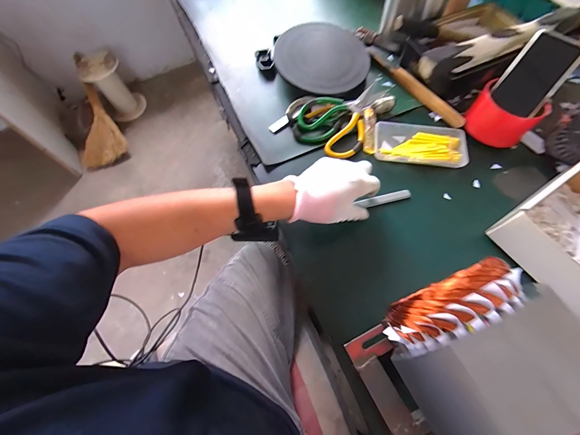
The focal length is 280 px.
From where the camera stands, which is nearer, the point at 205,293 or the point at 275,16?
the point at 205,293

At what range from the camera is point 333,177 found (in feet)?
1.25

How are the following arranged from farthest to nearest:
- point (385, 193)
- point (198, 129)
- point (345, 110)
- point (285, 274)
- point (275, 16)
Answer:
point (198, 129), point (275, 16), point (285, 274), point (345, 110), point (385, 193)

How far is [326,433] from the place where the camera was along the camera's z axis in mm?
512

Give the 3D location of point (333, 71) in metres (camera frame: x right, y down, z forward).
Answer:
(0.089, -0.297, 0.563)

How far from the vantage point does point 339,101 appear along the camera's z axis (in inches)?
21.11

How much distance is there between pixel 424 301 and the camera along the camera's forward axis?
236 millimetres

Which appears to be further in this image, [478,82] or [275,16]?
[275,16]

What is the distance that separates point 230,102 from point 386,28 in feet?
1.32

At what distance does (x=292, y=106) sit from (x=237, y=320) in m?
0.42

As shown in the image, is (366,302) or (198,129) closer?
(366,302)

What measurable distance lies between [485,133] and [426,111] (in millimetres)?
112

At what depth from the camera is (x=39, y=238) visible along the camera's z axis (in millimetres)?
260

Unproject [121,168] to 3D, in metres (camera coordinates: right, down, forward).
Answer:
(-0.930, -0.270, 1.529)

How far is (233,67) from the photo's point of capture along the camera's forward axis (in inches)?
24.70

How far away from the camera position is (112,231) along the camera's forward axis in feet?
1.02

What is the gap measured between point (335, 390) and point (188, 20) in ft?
3.07

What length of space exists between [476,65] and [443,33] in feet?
0.31

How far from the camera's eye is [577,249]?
378 millimetres

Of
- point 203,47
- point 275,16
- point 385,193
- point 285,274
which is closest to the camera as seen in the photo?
point 385,193

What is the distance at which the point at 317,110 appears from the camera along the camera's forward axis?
54.1cm

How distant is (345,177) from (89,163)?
5.376ft

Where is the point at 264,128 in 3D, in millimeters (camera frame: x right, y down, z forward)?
(-51, -177, 548)
